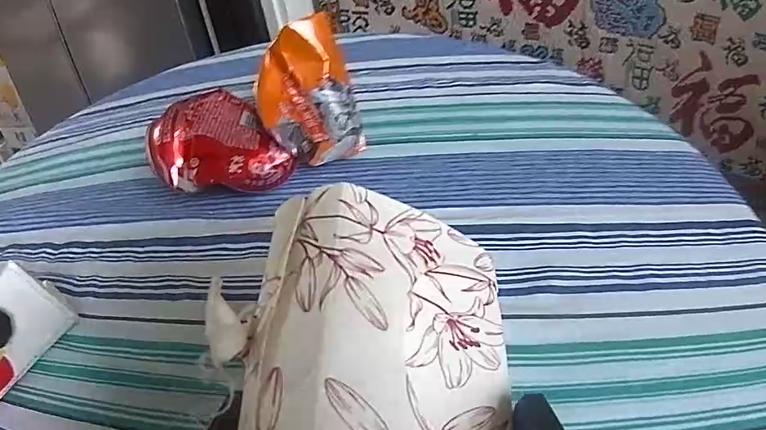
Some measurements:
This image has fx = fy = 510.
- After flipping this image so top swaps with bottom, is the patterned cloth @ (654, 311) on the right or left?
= right
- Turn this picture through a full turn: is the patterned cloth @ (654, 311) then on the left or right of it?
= right
